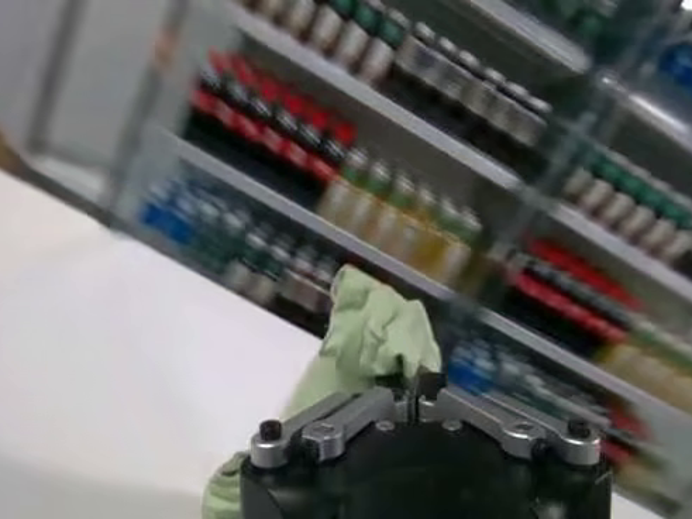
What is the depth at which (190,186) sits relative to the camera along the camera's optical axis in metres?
1.43

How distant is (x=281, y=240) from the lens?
4.678 ft

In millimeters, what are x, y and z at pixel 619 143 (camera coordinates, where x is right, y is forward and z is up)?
(865, 1392, 368)

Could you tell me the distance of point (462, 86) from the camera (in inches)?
47.20

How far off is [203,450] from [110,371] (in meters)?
0.11

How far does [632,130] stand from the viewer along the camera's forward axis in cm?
135.9

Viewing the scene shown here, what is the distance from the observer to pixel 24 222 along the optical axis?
0.53 meters

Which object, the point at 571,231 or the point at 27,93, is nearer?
the point at 571,231

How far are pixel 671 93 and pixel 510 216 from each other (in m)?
0.58

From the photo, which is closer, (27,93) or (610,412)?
(610,412)

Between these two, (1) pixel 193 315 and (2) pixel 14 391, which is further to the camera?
(1) pixel 193 315

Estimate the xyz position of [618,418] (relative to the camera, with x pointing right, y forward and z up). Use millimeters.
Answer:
(903, 1451, -526)

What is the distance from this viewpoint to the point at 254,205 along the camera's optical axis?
1501 mm

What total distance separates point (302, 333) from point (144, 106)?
0.83m

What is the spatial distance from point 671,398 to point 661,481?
0.38 metres

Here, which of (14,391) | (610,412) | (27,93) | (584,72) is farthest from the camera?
(27,93)

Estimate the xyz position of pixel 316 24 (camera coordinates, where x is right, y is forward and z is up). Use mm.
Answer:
(-73, 1186, 595)

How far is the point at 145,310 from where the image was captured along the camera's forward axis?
0.50m

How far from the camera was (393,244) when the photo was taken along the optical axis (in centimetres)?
131.0

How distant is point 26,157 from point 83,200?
0.30 meters

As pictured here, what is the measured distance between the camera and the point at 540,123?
1212mm

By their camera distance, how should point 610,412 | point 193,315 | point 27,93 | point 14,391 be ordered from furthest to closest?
point 27,93 → point 610,412 → point 193,315 → point 14,391

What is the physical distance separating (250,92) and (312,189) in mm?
296
